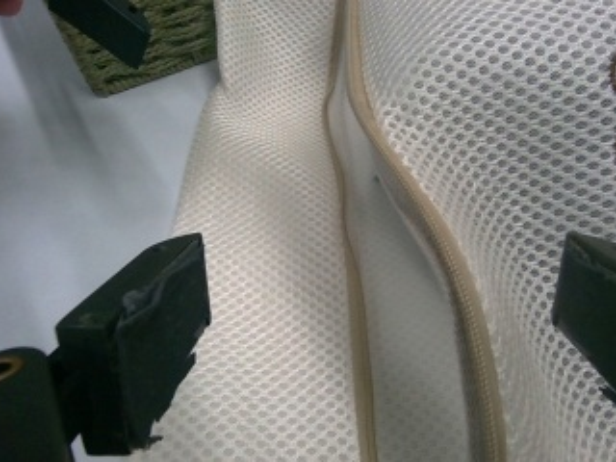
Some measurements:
How far does the camera sit from the point at (99,360)? Report lengths in metres. Return JSON. Answer: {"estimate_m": 0.063}
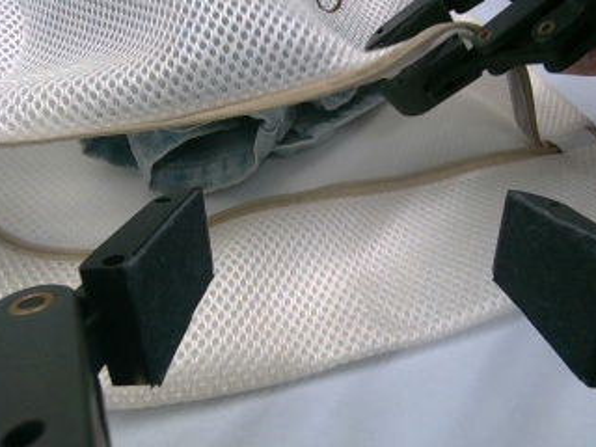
How far does the camera sit from the point at (190,416)? Report lengths in metres. Return JSON. Answer: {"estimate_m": 0.147}
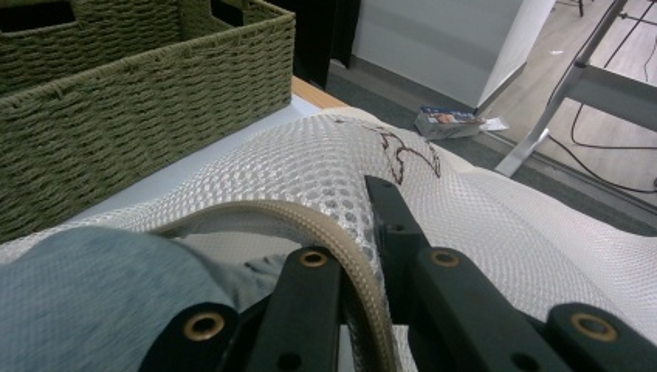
How far does the camera sit from the point at (36,53)? Report lengths in metres. Return JSON. Answer: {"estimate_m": 0.421}
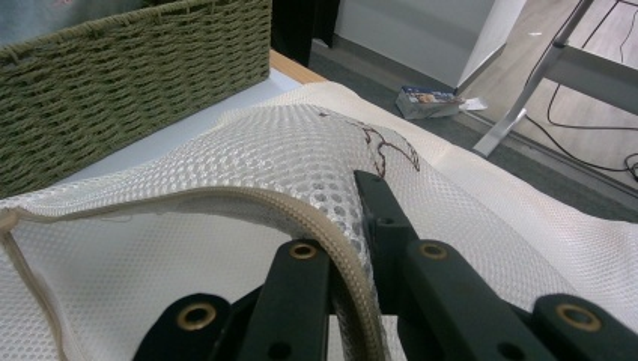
How far does the camera sit from the point at (59,172)? Report lengths in metres. Return JSON. Answer: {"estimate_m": 0.287}
